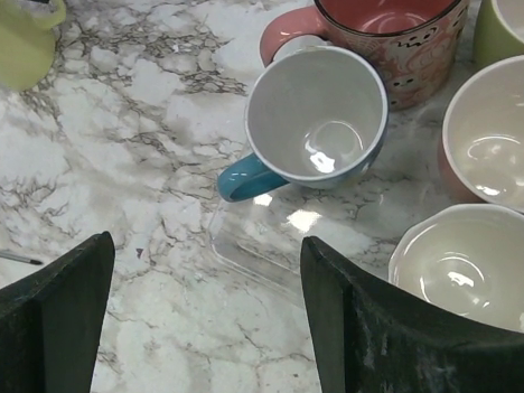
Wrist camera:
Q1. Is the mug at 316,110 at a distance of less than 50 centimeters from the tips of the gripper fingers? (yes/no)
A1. Yes

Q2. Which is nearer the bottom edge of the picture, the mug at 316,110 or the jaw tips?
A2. The jaw tips

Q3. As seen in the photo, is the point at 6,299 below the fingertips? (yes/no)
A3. Yes

